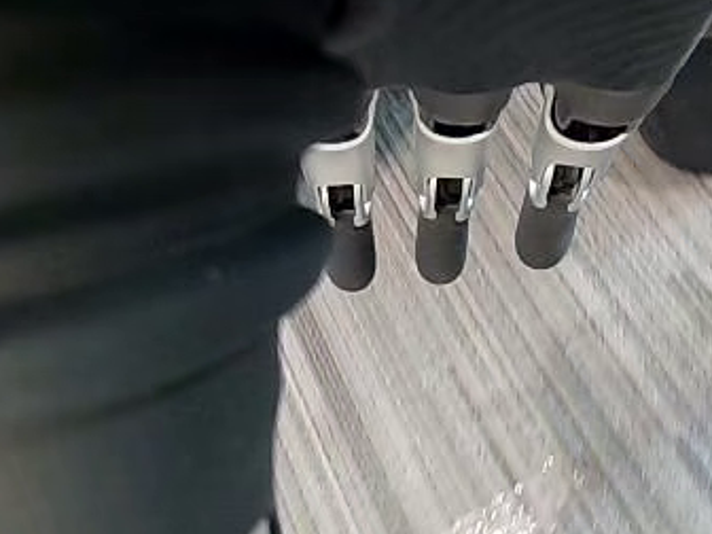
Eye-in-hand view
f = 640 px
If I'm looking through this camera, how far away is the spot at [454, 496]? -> Approx. 610 mm
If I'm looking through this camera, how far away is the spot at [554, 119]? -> Approx. 121 mm
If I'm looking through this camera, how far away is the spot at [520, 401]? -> Approx. 595 mm
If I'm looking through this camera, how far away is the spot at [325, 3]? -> Approx. 60 mm
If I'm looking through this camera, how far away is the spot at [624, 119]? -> Approx. 111 mm
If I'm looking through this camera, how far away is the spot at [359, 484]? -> Approx. 670 mm
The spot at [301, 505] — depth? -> Approx. 702 mm
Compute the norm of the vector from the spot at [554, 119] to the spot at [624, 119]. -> Approx. 14 mm
